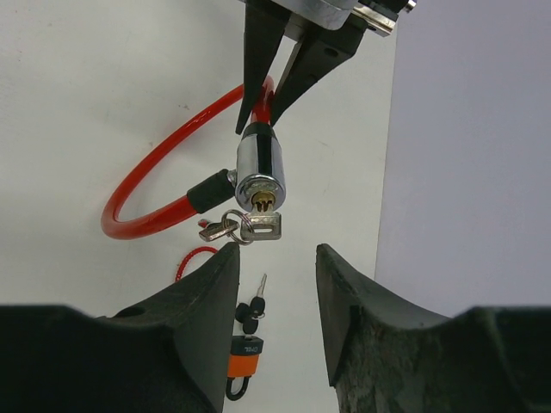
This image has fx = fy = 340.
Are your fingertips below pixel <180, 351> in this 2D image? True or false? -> False.
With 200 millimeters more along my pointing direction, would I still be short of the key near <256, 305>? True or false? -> false
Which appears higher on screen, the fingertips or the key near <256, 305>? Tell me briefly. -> In the photo, the fingertips appear higher than the key near <256, 305>.
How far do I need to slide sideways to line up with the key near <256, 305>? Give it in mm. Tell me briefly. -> Roughly 27 millimeters to the left for the key near <256, 305>.
